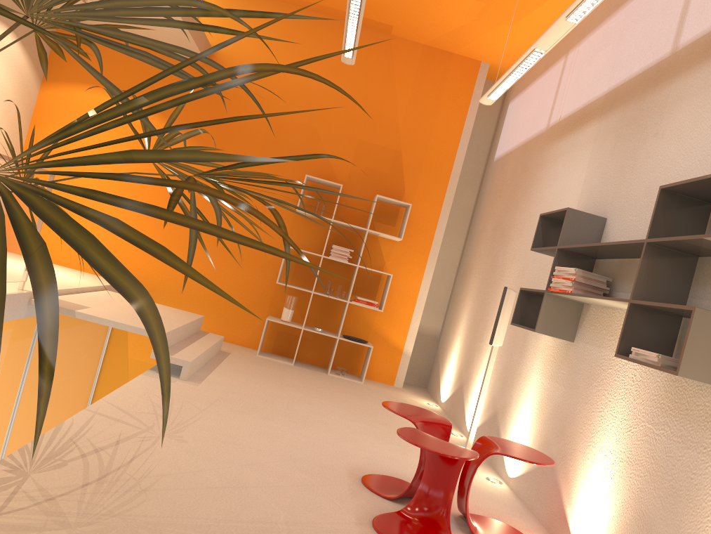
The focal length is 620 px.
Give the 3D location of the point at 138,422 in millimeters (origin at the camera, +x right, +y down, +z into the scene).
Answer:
(-1201, 861, 3449)

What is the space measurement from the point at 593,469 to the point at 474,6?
4.43 m

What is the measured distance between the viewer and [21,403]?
16.7 ft

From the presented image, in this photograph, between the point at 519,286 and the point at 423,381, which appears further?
the point at 423,381

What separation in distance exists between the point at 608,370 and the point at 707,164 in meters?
1.14

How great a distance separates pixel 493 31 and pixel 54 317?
636cm

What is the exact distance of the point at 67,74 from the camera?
22.5 ft

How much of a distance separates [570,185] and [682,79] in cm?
129

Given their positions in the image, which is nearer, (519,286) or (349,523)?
(349,523)

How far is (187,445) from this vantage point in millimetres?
3288

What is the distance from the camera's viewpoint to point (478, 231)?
7002 mm

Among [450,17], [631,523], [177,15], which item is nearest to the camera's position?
[177,15]

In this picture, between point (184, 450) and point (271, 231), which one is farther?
point (271, 231)

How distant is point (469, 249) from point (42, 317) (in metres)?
6.71

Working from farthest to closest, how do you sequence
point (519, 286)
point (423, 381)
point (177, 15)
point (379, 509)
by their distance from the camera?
point (423, 381) > point (519, 286) > point (379, 509) > point (177, 15)

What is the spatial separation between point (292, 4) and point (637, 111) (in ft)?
14.7

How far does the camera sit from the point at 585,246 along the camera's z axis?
11.2 ft

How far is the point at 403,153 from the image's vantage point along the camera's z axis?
7.09 m

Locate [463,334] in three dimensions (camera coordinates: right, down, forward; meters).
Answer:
(1.12, 0.70, 6.43)

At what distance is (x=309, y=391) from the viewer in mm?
5528

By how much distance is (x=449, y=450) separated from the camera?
282cm

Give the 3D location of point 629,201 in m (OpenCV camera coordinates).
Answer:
(1.58, -0.38, 3.59)

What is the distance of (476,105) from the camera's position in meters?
7.14
